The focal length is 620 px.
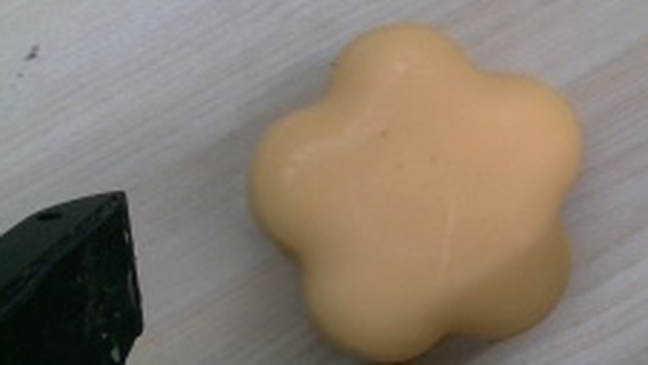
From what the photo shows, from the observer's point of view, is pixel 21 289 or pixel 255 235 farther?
pixel 255 235

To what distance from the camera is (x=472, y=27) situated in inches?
5.76

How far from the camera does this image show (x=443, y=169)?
109 mm

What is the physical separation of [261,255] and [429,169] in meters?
0.051

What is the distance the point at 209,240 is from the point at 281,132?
0.133 ft

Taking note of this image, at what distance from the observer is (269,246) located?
0.469 ft

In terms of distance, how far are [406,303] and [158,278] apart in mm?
62

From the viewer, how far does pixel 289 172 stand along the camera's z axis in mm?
112

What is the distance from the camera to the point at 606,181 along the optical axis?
0.465ft

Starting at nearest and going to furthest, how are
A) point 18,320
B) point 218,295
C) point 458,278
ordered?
point 18,320 < point 458,278 < point 218,295

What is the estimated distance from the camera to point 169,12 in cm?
14.9

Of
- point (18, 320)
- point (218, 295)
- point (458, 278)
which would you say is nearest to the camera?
point (18, 320)

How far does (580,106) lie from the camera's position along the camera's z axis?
14.4 cm

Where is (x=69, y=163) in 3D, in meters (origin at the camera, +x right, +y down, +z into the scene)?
(-0.056, -0.004, 0.146)

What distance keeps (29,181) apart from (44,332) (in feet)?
0.273

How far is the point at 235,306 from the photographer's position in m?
0.142

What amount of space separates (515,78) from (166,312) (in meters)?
0.091

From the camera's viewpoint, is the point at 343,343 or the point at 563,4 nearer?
the point at 343,343

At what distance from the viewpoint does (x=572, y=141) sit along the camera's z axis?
4.41 inches

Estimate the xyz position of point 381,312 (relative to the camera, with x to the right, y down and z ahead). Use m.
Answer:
(0.010, 0.023, 0.109)

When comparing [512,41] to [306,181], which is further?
[512,41]

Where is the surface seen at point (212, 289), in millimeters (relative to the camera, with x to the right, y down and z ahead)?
(-25, 24, 142)

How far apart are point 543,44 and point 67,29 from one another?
0.363 feet
